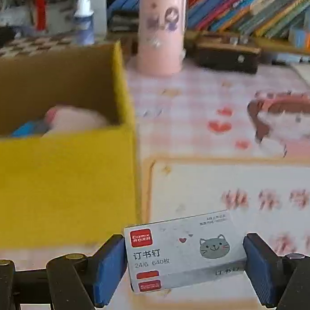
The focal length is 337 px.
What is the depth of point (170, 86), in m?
0.57
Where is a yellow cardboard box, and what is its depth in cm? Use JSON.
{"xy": [6, 178], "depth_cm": 22.3}
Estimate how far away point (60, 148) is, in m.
0.22
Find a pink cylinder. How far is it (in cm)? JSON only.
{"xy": [162, 36], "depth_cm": 56.2}
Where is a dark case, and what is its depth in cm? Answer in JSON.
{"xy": [224, 56], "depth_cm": 63.0}
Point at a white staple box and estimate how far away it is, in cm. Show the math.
Location: (186, 253)
Edges: (127, 262), (243, 241)
Size in the image = √((243 - 127)² + (262 - 241)²) = 118 px
Real size ≈ 5.0 cm
Distance = focal length × real size / size in the image = 337 × 5.0 / 118 = 14.3 cm
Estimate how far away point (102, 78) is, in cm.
40.8
